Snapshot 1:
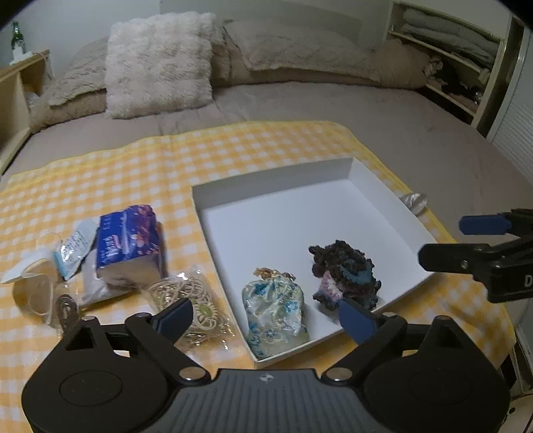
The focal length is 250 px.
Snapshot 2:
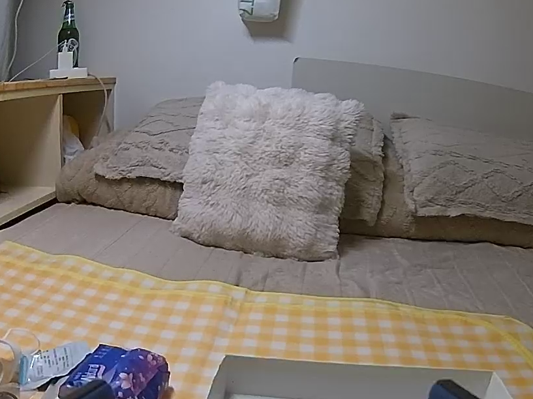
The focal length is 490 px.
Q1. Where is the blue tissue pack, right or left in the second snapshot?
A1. left

